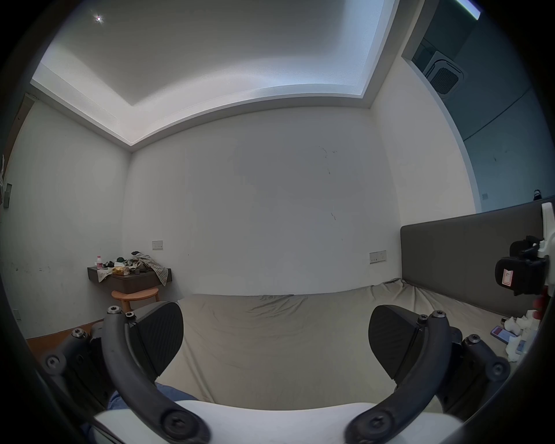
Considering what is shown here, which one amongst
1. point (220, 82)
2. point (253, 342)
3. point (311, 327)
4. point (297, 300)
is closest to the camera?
point (253, 342)

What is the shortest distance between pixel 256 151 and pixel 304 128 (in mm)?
541

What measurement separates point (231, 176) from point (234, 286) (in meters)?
1.01

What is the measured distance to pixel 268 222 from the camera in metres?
1.40

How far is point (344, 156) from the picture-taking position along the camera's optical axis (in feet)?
4.60

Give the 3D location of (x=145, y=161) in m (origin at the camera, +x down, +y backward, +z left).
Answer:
(-0.810, -1.614, 1.734)

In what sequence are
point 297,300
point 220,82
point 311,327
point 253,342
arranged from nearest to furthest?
1. point 253,342
2. point 311,327
3. point 297,300
4. point 220,82

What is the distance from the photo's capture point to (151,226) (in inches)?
59.27

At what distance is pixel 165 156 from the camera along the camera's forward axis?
1581 mm

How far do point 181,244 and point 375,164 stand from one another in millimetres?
2080

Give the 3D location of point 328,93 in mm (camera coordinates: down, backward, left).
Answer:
(-1379, -1345, -545)

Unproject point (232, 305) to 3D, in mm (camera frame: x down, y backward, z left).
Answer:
(632, -1133, 343)

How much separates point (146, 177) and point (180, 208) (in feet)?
2.60

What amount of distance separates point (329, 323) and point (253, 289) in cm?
76.6

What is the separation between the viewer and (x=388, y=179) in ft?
4.41

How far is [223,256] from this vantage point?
4.612 ft

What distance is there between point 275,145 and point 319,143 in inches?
16.89

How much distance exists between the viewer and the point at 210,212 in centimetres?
145.4

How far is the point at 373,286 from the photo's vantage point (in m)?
1.24

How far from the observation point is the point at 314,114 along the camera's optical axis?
147.5cm

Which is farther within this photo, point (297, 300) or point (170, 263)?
point (170, 263)

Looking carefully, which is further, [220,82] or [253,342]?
[220,82]
